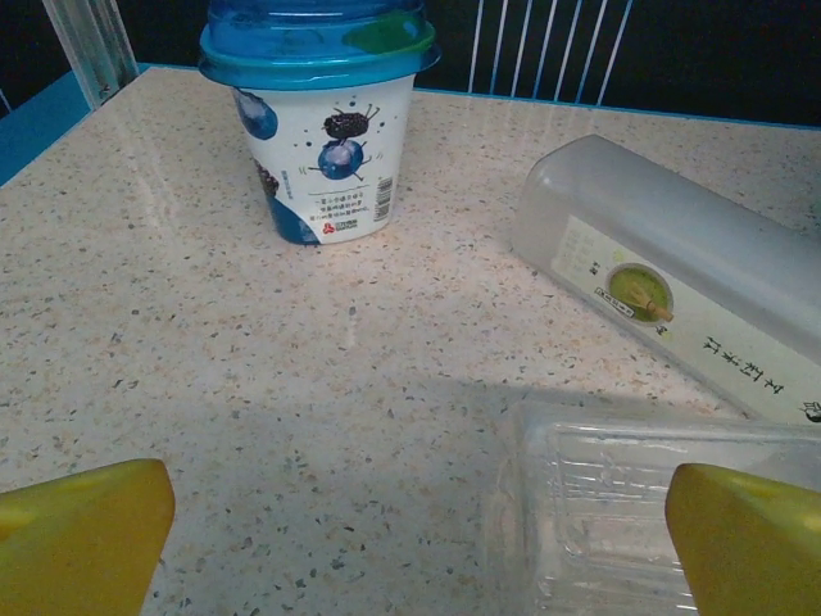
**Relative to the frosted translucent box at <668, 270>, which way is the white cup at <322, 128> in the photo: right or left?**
left

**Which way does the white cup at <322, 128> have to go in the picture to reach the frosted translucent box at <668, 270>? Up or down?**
down

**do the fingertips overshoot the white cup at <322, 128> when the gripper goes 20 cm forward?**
yes

